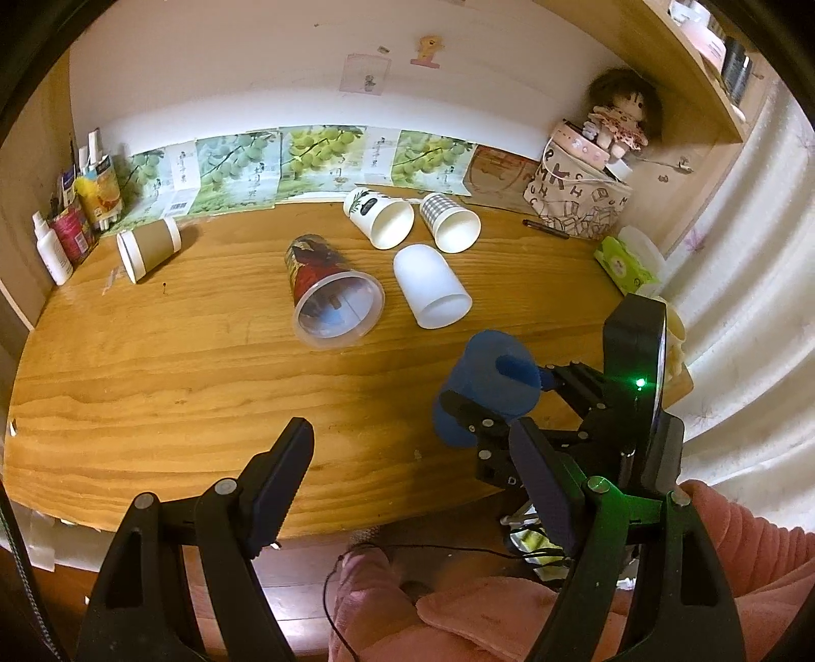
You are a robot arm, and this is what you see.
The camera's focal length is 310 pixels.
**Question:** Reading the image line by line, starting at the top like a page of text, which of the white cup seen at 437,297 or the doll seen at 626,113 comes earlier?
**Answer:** The doll

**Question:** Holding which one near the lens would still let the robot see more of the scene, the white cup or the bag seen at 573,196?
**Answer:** The white cup

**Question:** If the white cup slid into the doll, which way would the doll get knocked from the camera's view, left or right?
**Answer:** Right

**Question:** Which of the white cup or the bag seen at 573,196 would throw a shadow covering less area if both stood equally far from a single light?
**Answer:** The white cup

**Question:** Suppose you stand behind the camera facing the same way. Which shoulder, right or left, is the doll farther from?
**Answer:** Left

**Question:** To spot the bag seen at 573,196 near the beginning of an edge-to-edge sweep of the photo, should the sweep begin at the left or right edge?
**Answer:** Right

